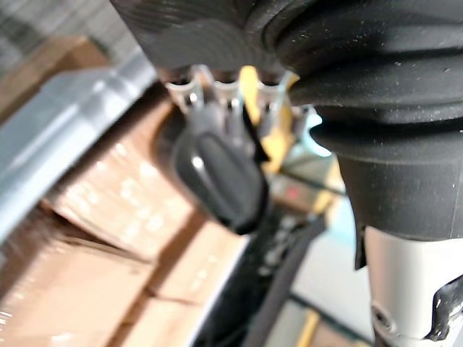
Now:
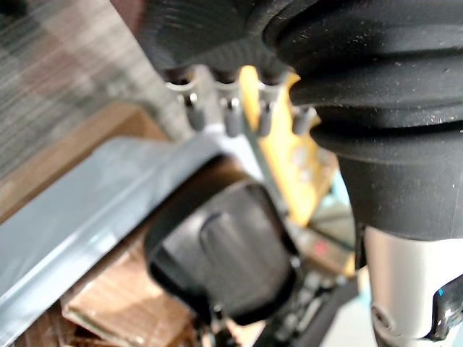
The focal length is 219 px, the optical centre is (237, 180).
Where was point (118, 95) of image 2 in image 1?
[55, 30]
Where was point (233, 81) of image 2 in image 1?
on the gripper
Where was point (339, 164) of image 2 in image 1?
on the gripper
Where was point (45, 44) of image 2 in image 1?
out of view
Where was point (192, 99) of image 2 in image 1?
on the gripper
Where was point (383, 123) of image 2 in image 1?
on the gripper
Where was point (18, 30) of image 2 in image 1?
out of view
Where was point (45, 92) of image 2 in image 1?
out of view
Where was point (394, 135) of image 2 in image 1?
on the gripper
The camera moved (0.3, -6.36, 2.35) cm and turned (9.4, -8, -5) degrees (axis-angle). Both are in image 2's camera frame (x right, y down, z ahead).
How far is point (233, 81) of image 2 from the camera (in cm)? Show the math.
Match in image 1: it moves with the camera, so can't triangulate
Depth by eye ~ 11.7 cm
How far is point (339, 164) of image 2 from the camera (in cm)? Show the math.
Match in image 1: it moves with the camera, so can't triangulate
Depth by eye ~ 7.4 cm
